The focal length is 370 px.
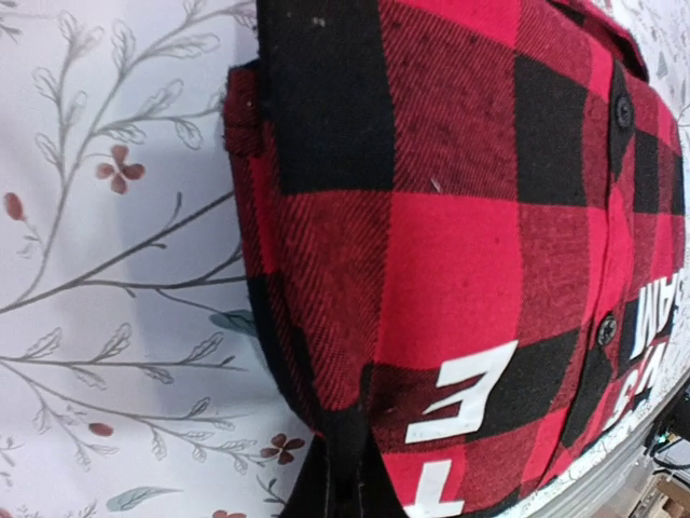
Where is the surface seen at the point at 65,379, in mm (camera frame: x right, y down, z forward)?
(-82, 37, 83)

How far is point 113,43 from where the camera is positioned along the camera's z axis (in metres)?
0.071

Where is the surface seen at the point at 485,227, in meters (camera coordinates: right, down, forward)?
(0.033, -0.006, 0.080)

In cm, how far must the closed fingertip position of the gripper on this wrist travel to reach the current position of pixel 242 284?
5.2

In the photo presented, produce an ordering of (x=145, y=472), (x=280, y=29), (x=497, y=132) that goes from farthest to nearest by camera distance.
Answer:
1. (x=145, y=472)
2. (x=497, y=132)
3. (x=280, y=29)

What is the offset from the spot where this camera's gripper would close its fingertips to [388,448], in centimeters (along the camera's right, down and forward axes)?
(1.3, 0.3, 0.0)

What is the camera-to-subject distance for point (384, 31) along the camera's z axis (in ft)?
0.204

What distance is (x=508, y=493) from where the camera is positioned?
0.396 ft

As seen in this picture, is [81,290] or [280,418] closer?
[81,290]

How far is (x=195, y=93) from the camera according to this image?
8.3 centimetres

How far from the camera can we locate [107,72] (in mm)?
73

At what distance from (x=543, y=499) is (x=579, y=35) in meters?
0.318

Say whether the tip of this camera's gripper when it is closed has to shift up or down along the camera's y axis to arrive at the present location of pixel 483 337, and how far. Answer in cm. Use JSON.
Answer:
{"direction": "up", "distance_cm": 3.1}

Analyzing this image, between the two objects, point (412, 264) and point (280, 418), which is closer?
point (412, 264)

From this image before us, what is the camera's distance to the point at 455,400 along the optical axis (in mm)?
93

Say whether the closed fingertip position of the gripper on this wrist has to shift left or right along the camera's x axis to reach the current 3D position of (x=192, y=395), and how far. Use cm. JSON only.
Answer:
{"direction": "left", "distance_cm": 4.6}

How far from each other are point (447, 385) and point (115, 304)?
9.1cm

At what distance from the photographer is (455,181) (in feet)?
0.244

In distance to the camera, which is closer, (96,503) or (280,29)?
(280,29)

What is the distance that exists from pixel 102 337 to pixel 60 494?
74 mm

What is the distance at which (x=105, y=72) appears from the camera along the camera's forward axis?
0.238ft

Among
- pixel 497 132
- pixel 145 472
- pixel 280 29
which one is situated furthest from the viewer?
pixel 145 472

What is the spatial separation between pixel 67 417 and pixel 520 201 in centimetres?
14.5

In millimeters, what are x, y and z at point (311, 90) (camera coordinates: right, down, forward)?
(-5, -29, 60)

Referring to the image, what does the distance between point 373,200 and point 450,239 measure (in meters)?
0.020

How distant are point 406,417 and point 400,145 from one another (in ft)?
0.224

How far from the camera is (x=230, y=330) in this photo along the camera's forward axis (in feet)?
0.329
